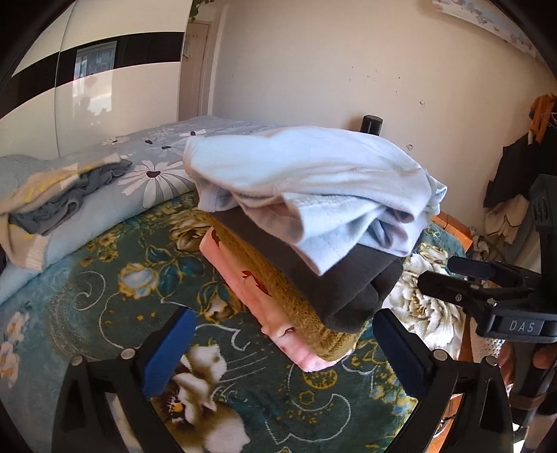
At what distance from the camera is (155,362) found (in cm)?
6.4

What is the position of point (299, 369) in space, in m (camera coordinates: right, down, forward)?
(0.021, 0.143, 0.216)

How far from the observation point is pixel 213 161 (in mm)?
136

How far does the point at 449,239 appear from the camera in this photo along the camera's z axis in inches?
19.94

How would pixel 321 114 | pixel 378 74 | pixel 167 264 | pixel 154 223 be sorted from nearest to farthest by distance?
pixel 167 264
pixel 154 223
pixel 378 74
pixel 321 114

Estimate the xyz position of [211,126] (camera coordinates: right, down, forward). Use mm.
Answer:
(-383, -652, 1004)

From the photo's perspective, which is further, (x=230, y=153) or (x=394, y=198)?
(x=230, y=153)

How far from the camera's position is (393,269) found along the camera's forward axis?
10.5 cm

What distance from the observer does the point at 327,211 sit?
0.075 m

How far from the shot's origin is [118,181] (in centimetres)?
40.9

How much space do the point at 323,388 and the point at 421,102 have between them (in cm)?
183.5

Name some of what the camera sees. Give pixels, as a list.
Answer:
- wall strip [487,21]

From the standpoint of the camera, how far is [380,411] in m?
0.176

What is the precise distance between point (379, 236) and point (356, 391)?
20.7 cm

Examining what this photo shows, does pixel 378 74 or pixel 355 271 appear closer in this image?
pixel 355 271

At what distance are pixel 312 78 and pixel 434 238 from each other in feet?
6.287

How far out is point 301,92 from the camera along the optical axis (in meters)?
1.732

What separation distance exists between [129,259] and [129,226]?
0.107 metres
